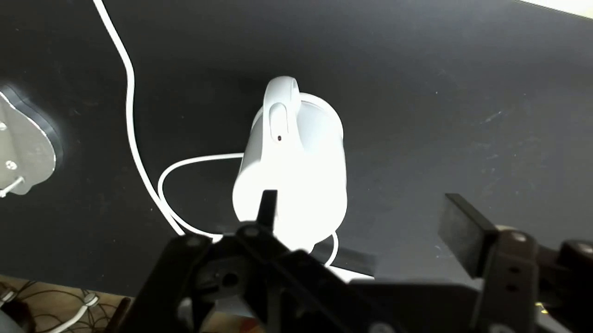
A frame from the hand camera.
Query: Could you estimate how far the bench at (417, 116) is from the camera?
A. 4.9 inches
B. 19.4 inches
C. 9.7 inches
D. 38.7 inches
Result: B. 19.4 inches
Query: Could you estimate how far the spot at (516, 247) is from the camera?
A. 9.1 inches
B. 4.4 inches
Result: B. 4.4 inches
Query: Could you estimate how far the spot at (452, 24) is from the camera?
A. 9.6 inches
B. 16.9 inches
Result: B. 16.9 inches
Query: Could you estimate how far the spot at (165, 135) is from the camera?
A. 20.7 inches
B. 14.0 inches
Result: A. 20.7 inches
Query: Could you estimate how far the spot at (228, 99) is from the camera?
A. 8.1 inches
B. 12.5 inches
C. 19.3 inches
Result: C. 19.3 inches
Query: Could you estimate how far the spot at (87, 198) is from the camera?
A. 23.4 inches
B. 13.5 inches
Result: A. 23.4 inches
